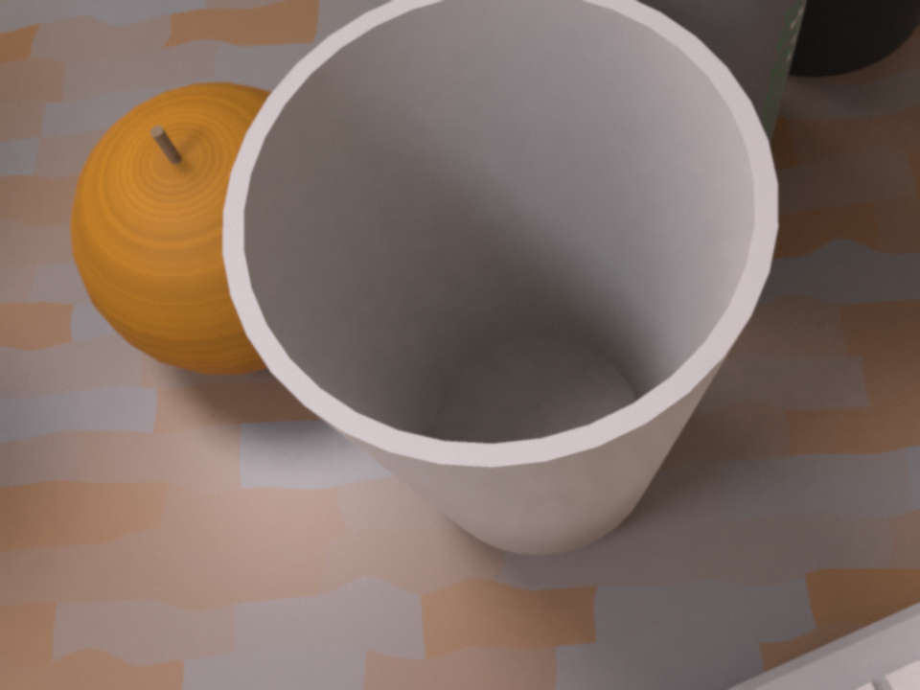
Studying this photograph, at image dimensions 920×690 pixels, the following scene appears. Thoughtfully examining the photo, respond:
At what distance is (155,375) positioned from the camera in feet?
0.89

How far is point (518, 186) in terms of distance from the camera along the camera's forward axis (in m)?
0.21

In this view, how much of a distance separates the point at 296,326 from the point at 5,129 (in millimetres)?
180

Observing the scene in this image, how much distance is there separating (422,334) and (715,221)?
0.265ft

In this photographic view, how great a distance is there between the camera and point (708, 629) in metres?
0.23

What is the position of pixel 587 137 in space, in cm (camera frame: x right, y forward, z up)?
(2.2, 18.8, 3.6)

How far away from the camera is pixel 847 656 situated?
0.21 meters

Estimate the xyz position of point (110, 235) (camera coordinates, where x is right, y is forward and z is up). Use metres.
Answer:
(-0.070, 0.222, 0.022)

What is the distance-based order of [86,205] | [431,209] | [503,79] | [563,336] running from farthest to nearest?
1. [563,336]
2. [86,205]
3. [431,209]
4. [503,79]

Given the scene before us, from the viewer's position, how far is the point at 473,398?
25.4 cm

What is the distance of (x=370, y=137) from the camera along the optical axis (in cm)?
18.1

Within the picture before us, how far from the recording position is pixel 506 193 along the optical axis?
208 millimetres

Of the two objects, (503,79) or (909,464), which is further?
(909,464)

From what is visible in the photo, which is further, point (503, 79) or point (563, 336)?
point (563, 336)

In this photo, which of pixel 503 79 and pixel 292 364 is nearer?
pixel 292 364

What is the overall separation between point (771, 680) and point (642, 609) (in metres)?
0.03

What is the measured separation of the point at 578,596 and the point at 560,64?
11.8 centimetres

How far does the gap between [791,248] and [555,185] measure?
8.5cm

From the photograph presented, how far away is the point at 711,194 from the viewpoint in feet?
0.55

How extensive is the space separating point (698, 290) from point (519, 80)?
0.150 feet

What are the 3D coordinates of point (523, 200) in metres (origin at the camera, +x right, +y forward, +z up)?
(0.012, 0.210, 0.028)

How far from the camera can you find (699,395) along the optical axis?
152 millimetres

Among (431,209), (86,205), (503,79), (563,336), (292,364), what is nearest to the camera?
(292,364)
